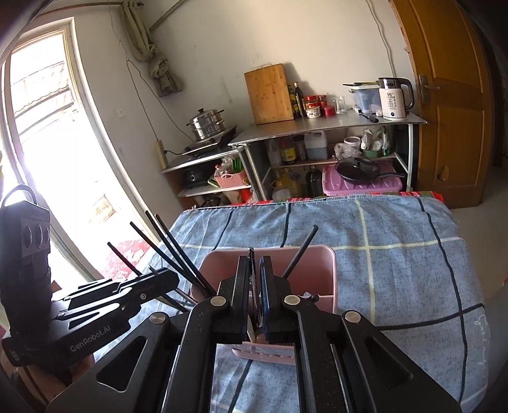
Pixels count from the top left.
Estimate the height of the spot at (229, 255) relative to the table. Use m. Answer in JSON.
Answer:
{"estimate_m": 0.13}
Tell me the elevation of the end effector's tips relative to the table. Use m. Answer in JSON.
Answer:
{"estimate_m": 0.19}
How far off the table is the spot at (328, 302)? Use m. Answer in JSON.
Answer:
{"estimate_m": 0.11}
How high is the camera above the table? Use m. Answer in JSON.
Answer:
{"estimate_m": 0.29}
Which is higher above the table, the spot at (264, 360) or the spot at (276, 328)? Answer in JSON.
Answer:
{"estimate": "spot at (276, 328)"}
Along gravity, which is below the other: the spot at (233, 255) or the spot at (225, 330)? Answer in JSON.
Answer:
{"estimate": "spot at (233, 255)"}
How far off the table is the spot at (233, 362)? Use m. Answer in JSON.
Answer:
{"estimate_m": 0.00}
